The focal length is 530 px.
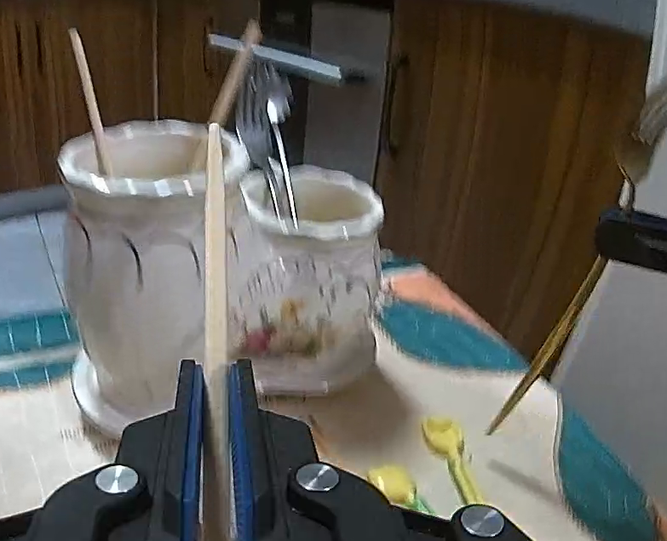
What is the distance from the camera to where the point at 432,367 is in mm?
358

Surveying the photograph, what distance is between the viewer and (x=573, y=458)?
292 mm

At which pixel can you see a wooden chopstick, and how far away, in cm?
(215, 239), 14.9 cm

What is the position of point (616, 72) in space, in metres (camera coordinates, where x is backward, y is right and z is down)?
(-0.459, 0.304, -0.193)

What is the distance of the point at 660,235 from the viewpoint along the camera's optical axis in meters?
0.190

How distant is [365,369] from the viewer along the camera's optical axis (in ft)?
1.033

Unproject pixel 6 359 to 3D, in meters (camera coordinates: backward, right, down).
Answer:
(-0.277, -0.200, 0.058)

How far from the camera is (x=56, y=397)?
271 millimetres

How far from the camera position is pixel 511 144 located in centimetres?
59.8

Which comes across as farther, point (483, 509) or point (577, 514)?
point (577, 514)

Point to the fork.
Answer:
(643, 154)

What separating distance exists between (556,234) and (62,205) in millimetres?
1523

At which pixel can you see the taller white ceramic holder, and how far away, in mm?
(131,281), 201 mm

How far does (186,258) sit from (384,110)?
2.038ft

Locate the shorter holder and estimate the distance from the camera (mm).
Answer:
(315, 281), 260 mm

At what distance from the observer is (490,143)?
0.622m

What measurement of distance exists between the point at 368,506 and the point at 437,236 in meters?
0.681

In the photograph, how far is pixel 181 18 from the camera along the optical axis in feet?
4.244

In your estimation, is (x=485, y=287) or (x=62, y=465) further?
(x=485, y=287)

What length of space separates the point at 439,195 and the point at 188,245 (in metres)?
0.557

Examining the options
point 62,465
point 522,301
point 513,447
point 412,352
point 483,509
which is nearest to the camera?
point 483,509
